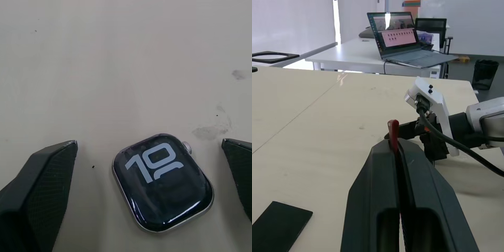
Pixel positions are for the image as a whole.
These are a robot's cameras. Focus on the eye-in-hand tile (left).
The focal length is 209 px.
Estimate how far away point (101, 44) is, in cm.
15.9
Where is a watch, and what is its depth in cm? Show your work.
Position in the image: (161, 181)
Opposite edges: (142, 140), (183, 222)
Size in pixels = sqrt((183 - 142)**2 + (222 - 140)**2) = 92 px
True size ~ 3.8 cm
Depth = focal length * true size / size in pixels = 209 * 3.8 / 92 = 8.6 cm
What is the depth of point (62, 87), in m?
0.134
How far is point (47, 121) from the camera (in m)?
0.119
